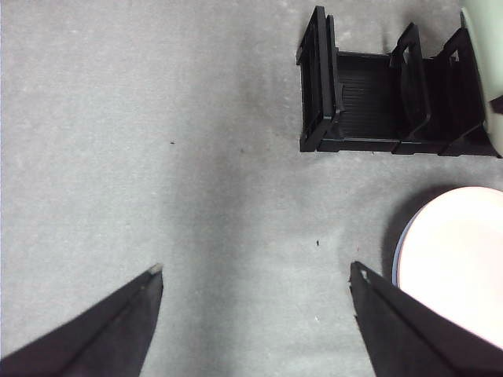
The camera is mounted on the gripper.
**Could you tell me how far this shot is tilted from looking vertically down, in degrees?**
17 deg

